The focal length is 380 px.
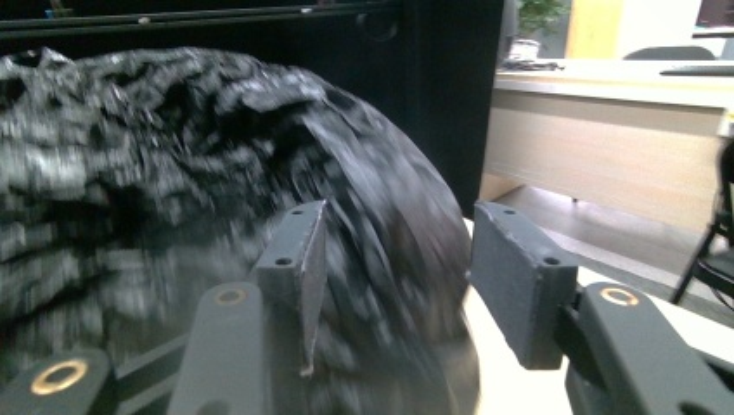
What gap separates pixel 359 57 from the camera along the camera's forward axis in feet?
5.085

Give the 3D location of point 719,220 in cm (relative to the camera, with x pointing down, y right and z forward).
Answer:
(3.3, 85.9, 91.0)

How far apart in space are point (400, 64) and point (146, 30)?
3.168 feet

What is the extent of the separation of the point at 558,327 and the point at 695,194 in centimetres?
159.9

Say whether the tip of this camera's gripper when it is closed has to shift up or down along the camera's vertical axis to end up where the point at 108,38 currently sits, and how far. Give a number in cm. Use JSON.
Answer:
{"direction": "up", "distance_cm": 45.6}

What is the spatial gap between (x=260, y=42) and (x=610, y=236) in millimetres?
1696

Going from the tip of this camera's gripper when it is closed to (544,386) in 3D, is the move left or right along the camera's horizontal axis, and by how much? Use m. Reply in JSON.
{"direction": "right", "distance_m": 0.169}

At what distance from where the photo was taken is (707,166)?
3.981 feet

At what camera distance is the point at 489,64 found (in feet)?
4.243

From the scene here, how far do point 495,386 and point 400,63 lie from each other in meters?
1.476

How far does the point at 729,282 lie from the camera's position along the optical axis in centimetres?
84.5

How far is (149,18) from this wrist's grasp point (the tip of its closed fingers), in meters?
1.221

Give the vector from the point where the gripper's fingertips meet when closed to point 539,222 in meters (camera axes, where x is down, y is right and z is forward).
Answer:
(0.071, 0.867, 1.789)

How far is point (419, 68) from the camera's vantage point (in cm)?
153.1

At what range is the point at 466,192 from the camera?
160.8 centimetres

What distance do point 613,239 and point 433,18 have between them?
125.9cm

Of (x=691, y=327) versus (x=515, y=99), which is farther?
(x=515, y=99)

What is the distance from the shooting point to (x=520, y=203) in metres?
2.094

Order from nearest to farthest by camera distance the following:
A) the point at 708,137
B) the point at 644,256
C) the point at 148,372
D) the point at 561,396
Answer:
the point at 148,372
the point at 561,396
the point at 708,137
the point at 644,256

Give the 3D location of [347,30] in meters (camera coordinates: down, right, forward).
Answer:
(-0.697, -0.076, 1.477)

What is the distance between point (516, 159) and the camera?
69.35 inches

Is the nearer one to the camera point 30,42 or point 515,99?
point 30,42

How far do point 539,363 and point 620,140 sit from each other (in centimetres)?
162.0

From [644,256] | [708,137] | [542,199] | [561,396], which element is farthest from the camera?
[542,199]

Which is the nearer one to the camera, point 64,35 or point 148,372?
point 148,372

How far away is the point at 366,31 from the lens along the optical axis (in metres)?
1.530

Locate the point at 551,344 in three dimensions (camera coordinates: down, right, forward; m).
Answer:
(0.030, 0.040, 0.081)
